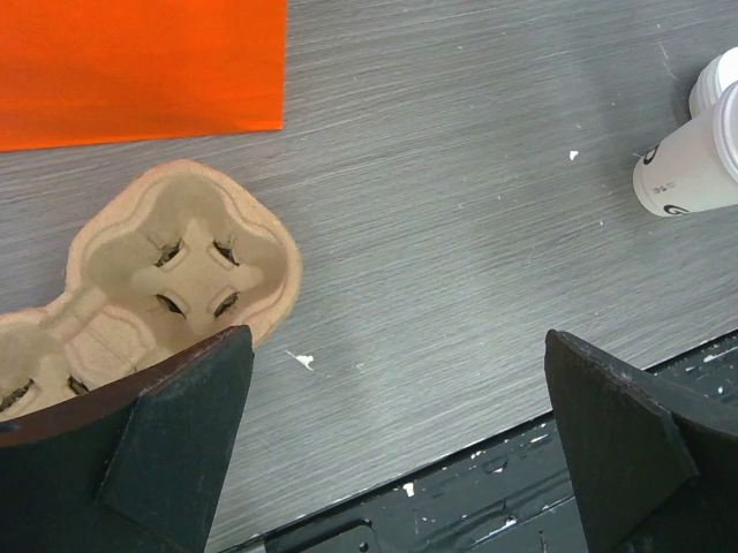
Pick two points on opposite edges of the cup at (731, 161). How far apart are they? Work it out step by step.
True size ≈ 7.7 cm
Edges: (723, 94), (737, 203)
Size in the image = √((737 - 723)² + (203 - 94)²) = 110 px
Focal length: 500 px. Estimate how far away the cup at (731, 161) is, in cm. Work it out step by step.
Distance from the camera = focal length × true size / size in the image = 500 × 7.7 / 110 = 35.0 cm
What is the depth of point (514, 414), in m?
0.381
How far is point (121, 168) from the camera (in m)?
0.336
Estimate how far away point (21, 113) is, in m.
0.282
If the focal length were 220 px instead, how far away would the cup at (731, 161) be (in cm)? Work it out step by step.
Distance from the camera = focal length × true size / size in the image = 220 × 7.7 / 110 = 15.4 cm
